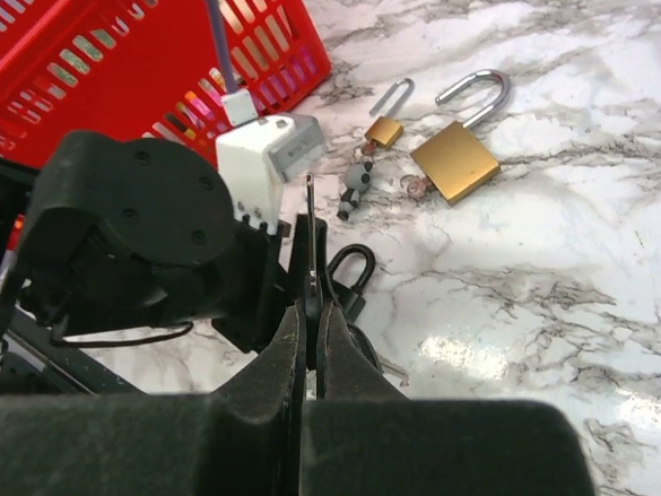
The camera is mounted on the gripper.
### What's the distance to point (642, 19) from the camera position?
36.4 cm

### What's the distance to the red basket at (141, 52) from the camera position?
38.8 cm

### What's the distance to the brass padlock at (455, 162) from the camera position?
37.2 cm

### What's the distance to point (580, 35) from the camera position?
38.6 cm

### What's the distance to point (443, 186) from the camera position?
36.9 cm

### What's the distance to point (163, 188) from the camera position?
17.8 cm

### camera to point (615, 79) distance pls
35.3 cm

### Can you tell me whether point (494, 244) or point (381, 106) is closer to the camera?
point (494, 244)

